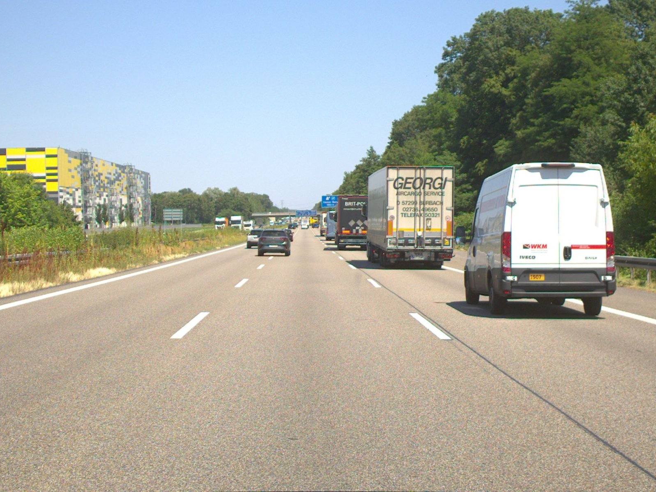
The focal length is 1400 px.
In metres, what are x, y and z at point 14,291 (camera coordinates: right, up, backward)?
(-7.09, -1.02, -31.70)

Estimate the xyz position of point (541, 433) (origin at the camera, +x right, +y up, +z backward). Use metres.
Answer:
(1.62, -1.42, -10.68)

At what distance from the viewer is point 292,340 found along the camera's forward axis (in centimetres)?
1961

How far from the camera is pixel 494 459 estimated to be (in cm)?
951

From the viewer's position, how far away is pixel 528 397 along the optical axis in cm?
1296

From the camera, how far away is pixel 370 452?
973 cm

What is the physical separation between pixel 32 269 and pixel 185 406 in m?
28.0

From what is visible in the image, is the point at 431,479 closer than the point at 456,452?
Yes

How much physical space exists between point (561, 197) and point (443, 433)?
1262 centimetres

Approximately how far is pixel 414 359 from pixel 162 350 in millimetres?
3295

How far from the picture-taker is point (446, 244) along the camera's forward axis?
2087 inches

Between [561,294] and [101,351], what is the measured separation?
8374 mm

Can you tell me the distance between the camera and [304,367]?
15.9 m

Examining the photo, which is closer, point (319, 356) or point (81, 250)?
point (319, 356)

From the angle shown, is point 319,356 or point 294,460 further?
point 319,356

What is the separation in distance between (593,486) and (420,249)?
146 feet

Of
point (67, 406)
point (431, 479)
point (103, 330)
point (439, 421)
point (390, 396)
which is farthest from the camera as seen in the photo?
point (103, 330)

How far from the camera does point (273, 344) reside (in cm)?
1887

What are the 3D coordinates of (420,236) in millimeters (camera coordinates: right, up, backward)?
(3492, 362, -52965)

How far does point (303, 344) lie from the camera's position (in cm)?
1893

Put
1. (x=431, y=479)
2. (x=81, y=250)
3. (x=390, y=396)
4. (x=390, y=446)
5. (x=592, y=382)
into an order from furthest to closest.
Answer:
(x=81, y=250) > (x=592, y=382) > (x=390, y=396) > (x=390, y=446) > (x=431, y=479)

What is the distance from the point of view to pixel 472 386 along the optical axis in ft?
45.7

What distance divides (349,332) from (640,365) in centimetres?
575
